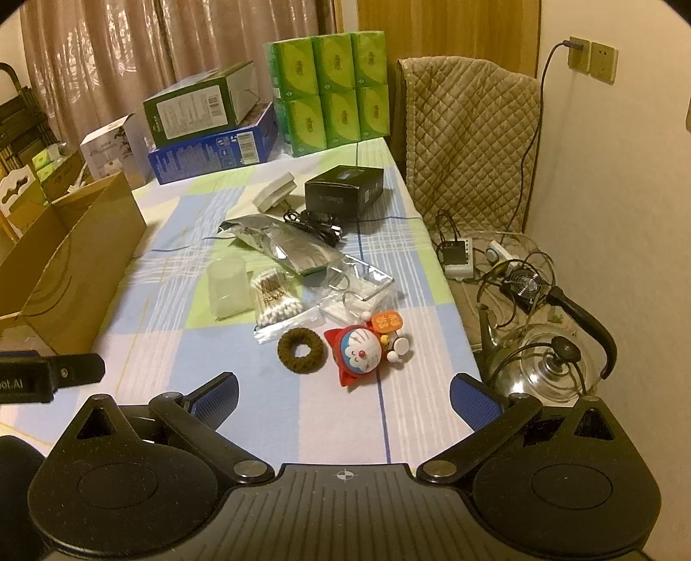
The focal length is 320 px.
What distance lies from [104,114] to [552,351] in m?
2.183

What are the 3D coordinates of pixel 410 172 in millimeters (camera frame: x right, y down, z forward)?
(171, -326, 786)

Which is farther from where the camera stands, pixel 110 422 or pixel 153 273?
pixel 153 273

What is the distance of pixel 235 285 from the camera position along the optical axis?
1.288ft

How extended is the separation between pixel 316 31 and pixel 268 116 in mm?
894

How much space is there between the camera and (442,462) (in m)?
0.058

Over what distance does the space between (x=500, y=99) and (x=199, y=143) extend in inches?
29.33

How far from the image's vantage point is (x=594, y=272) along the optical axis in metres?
0.605

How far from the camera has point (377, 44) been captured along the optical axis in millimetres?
526

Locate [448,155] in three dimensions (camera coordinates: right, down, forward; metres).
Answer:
(0.270, -0.373, 0.755)

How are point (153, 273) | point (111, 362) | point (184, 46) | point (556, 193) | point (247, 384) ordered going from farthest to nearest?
point (184, 46) > point (556, 193) > point (153, 273) > point (111, 362) > point (247, 384)

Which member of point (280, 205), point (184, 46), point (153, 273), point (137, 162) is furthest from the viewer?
point (184, 46)

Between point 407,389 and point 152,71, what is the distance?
186.7 centimetres

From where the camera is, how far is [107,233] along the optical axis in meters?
0.398

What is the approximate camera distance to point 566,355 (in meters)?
0.396

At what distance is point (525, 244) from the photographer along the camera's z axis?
87.9cm

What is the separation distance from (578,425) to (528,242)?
98.5cm

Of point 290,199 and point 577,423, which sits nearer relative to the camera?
point 577,423

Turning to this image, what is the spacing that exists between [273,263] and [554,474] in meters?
0.407

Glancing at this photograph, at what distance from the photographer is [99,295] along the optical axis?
0.371m

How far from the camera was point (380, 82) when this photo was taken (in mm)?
596

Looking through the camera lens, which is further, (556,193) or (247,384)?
(556,193)

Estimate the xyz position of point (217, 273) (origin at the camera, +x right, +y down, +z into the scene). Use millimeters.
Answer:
(-171, -33, 411)
